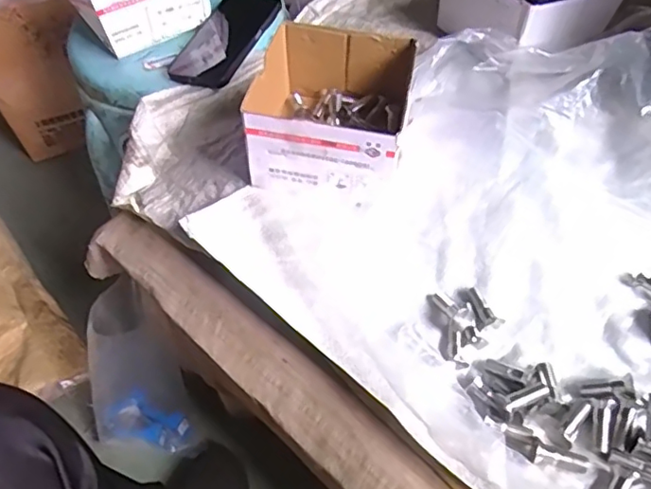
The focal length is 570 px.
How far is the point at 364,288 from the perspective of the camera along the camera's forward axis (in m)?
0.461

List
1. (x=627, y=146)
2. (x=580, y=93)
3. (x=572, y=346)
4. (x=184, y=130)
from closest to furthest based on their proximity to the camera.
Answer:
1. (x=572, y=346)
2. (x=580, y=93)
3. (x=627, y=146)
4. (x=184, y=130)

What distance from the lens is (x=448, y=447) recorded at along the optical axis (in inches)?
13.43

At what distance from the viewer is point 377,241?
1.568ft

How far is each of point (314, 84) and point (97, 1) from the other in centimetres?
26.3

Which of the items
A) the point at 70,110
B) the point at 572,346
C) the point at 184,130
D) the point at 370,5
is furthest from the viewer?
the point at 70,110

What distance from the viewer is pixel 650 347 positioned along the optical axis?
415 millimetres

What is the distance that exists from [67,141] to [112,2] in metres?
0.475

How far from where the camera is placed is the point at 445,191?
0.493 m

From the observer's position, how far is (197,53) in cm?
73.1

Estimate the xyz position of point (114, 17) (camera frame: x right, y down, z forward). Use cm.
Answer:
(-23.7, -25.5, 64.7)

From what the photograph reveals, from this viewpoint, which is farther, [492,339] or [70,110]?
[70,110]

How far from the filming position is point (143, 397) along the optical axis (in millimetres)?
715

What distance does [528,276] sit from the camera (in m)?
0.451

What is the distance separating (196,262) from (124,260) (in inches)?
3.34

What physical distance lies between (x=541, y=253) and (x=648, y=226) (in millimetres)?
95

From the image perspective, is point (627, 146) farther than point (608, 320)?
Yes

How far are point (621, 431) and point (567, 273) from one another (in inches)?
4.80

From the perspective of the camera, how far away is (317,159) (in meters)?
0.477

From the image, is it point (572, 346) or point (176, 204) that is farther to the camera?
point (176, 204)

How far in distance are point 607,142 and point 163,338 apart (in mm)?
529

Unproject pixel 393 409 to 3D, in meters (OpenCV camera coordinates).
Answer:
(0.047, 0.114, 0.395)

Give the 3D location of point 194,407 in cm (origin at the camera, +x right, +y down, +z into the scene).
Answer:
(-17.1, 21.4, 75.0)
